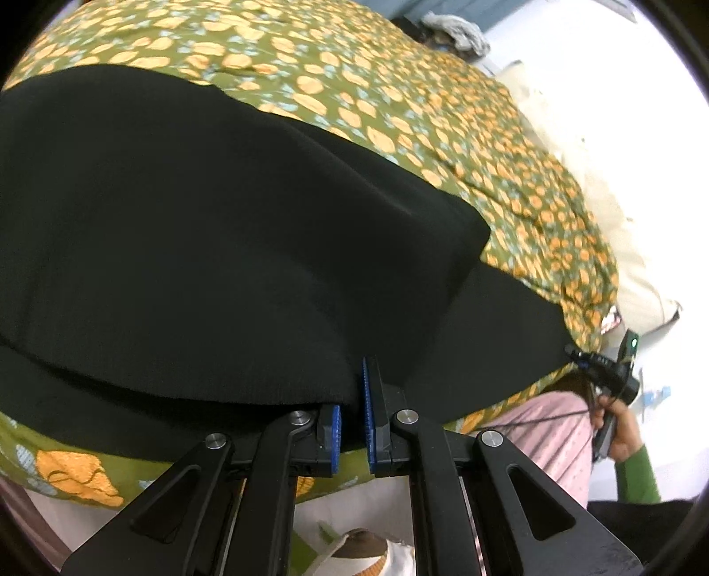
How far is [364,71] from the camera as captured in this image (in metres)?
0.36

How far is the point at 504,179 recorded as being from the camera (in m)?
0.53

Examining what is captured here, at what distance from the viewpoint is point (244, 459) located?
61mm

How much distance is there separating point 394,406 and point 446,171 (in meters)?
0.41

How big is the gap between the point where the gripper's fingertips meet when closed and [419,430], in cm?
6.3

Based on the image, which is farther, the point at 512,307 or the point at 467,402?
the point at 512,307

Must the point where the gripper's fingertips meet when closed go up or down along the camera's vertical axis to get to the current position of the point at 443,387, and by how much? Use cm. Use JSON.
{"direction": "down", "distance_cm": 3.6}

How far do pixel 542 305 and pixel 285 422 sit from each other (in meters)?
0.47

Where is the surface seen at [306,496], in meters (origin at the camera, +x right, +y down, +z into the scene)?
(-0.026, 0.122, 0.129)

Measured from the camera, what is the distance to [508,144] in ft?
2.42

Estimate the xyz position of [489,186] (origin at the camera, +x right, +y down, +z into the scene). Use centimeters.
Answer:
(28.4, -21.8, 47.6)

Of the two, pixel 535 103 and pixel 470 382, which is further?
pixel 535 103

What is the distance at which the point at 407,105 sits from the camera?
0.38 meters

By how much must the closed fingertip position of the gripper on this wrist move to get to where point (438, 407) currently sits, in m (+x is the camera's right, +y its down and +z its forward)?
(0.063, 0.047, 0.047)

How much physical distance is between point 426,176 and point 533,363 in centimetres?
29.6

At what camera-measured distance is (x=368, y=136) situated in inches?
11.51

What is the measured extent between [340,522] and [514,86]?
79.11 inches

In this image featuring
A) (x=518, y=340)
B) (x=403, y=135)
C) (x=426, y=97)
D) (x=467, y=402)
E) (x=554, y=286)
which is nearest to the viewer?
(x=467, y=402)

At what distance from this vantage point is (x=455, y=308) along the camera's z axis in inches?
9.14

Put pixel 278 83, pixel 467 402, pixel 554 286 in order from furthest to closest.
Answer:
pixel 554 286
pixel 278 83
pixel 467 402

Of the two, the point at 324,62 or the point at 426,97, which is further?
the point at 426,97

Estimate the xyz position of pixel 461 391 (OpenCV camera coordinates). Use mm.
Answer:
(90, 80, 199)

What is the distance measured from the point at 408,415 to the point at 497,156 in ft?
2.81

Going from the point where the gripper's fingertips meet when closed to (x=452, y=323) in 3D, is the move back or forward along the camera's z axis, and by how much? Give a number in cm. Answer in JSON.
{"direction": "forward", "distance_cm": 9.1}

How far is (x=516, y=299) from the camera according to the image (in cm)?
32.5

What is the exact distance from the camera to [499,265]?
34.8 centimetres

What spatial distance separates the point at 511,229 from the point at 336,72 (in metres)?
0.41
